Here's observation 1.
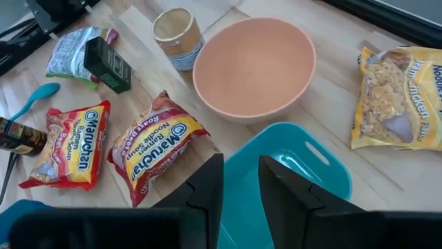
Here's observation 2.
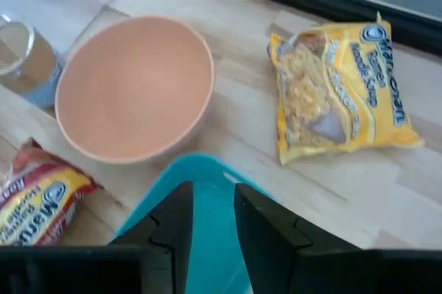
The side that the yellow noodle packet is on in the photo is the right.
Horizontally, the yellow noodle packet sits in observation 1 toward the right.
